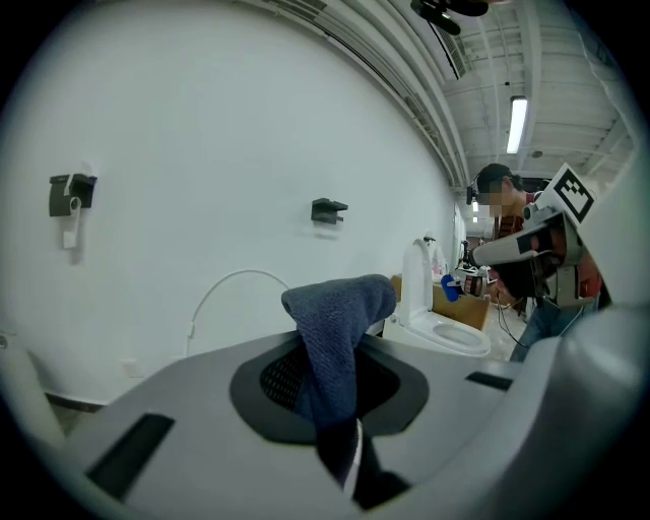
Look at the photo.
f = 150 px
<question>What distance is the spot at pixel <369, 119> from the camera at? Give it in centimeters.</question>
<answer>~96.3 centimeters</answer>
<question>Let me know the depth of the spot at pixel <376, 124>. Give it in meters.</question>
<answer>~1.023 meters</answer>
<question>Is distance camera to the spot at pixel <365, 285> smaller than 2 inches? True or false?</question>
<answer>False</answer>
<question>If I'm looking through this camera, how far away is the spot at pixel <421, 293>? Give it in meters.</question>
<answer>~1.000 meters</answer>
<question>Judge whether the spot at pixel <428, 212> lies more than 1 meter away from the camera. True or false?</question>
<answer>True</answer>
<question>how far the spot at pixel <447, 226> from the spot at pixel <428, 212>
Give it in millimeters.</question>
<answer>~1589 millimeters</answer>
